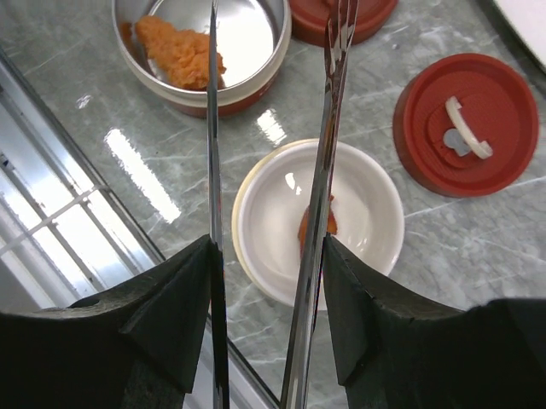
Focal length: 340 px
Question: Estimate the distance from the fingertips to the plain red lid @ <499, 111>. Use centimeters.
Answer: Close to 24.0 cm.

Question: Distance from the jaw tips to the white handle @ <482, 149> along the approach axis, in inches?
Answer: 4.3 in or so.

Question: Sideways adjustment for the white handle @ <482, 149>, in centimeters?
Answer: 15.5 cm to the right, approximately.

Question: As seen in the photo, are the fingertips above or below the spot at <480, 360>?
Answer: In the photo, the fingertips are above the spot at <480, 360>.

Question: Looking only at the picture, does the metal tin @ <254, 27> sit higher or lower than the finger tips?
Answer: In the picture, the metal tin @ <254, 27> appears higher than the finger tips.

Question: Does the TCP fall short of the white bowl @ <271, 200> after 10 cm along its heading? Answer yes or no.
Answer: no

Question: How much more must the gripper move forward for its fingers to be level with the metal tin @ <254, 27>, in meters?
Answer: Looks like 0.183 m.

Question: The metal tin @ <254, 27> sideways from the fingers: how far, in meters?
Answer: Just about 0.015 m to the left.

